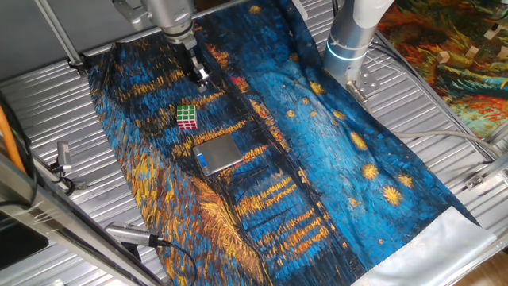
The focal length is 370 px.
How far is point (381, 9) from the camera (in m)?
0.932
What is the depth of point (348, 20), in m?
0.973
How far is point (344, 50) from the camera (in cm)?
105.9
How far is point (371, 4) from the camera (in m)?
0.897
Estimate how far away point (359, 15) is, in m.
0.931
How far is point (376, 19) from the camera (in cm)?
96.4
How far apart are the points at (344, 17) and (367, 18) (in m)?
0.066
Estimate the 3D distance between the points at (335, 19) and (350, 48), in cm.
9.3
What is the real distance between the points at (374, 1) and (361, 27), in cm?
8.9
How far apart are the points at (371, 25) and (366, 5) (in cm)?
9.7
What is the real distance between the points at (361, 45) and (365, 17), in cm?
11.0
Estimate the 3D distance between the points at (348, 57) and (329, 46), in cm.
6.9
